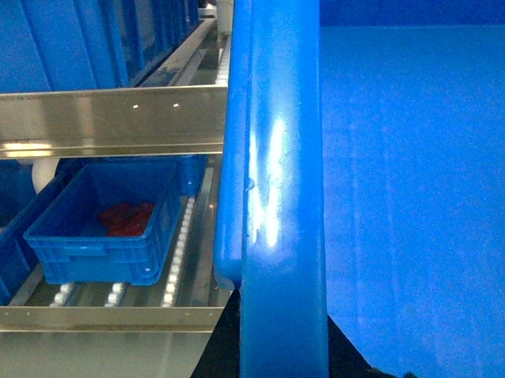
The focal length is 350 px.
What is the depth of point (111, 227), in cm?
118.3
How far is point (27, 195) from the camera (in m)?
1.267
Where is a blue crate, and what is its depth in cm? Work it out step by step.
Position in the image: (75, 250)
Opposite edges: (35, 223), (176, 223)
Size in pixels = 176 − 35 = 141 px
True size ≈ 40.2 cm
Depth = focal length × true size / size in pixels = 350 × 40.2 / 141 = 99.8 cm
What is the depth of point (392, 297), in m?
0.217
